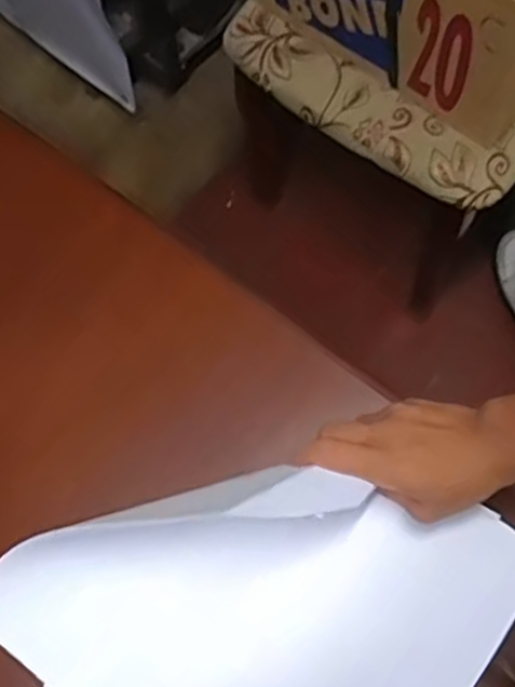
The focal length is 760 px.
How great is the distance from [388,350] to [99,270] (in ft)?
3.252

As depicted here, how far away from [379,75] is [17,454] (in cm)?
74.8

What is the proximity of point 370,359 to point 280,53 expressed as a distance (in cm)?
68.1

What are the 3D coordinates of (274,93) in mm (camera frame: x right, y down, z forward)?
(28, -357, 1113)

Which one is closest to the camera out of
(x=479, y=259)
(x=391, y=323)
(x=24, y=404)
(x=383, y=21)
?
(x=24, y=404)

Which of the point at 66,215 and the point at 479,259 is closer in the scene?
the point at 66,215

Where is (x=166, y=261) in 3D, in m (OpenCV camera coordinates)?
(-0.074, -0.067, 0.651)

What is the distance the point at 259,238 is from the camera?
1553 millimetres

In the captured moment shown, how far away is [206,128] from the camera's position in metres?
1.619

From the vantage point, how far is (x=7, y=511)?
24.41 inches

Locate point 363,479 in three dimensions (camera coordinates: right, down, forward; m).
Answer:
(0.072, 0.091, 0.500)

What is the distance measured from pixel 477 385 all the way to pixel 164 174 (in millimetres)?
780

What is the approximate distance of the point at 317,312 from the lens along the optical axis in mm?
1584

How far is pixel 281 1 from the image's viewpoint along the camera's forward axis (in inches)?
43.82

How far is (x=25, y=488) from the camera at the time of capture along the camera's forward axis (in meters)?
0.626

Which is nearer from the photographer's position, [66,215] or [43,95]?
[66,215]

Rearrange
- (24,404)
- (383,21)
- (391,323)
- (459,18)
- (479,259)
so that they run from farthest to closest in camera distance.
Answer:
(391,323)
(479,259)
(383,21)
(459,18)
(24,404)

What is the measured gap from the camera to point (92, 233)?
2.150 ft

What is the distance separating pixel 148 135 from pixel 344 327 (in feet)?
1.853

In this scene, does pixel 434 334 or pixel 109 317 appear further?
pixel 434 334

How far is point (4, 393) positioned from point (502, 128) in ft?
2.415

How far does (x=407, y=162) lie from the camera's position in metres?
1.050

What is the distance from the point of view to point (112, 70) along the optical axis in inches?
58.55
